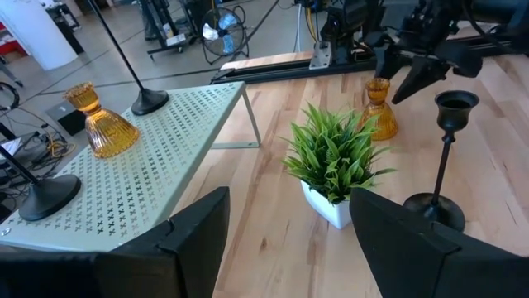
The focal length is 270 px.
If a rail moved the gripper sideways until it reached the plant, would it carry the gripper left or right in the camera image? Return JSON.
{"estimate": "right"}
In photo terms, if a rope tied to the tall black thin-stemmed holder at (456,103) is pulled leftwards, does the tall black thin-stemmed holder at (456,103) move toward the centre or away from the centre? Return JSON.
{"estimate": "toward the centre"}
